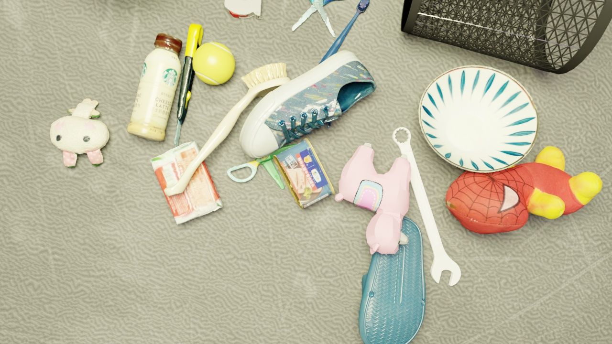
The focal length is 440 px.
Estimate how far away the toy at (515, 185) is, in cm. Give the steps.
Edge pixels: (455, 217), (596, 174)
Actual size ≈ 22.7 cm
Apparent size = √((596 - 455)² + (217 - 174)²) = 147 px
Distance = focal length · actual size / apparent size = 440 · 22.7 / 147 = 67.9 cm
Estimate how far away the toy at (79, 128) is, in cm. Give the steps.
Edge pixels: (93, 100), (93, 165)
Actual size ≈ 10.1 cm
Apparent size = 165 - 100 = 65 px
Distance = focal length · actual size / apparent size = 440 · 10.1 / 65 = 68.4 cm
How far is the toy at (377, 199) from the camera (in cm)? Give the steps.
Edge pixels: (369, 144), (370, 253)
Actual size ≈ 16.7 cm
Apparent size = √((370 - 369)² + (253 - 144)²) = 109 px
Distance = focal length · actual size / apparent size = 440 · 16.7 / 109 = 67.4 cm
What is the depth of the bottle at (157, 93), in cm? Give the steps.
Edge pixels: (171, 35), (145, 138)
Actual size ≈ 16.6 cm
Apparent size = √((171 - 145)² + (138 - 35)²) = 106 px
Distance = focal length · actual size / apparent size = 440 · 16.6 / 106 = 68.9 cm
